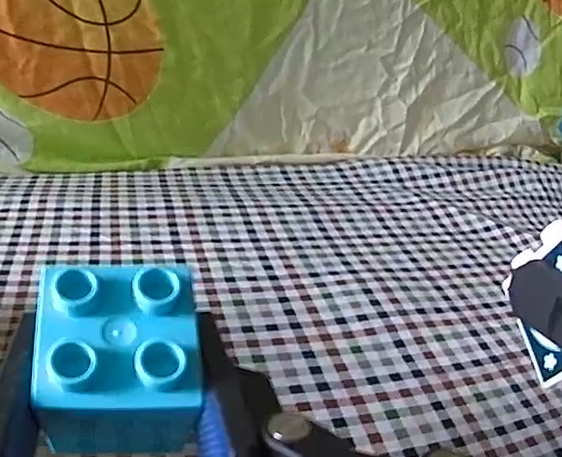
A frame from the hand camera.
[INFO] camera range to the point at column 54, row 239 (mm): 337
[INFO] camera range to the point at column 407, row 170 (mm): 517
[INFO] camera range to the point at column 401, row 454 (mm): 219
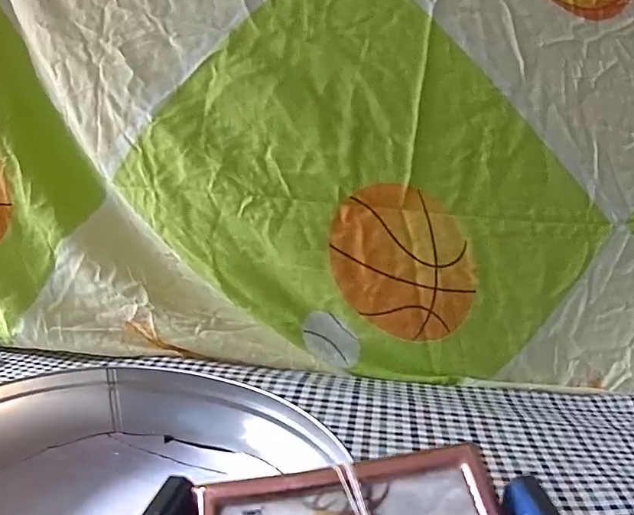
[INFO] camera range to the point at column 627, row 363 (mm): 471
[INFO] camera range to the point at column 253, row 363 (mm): 511
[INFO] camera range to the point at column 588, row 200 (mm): 447
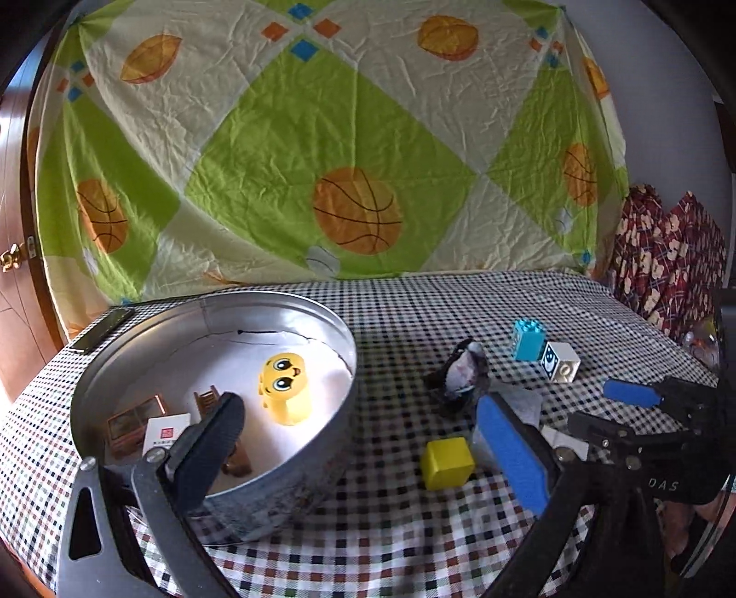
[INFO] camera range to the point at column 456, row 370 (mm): 212
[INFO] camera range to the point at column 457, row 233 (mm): 513
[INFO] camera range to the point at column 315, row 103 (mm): 359
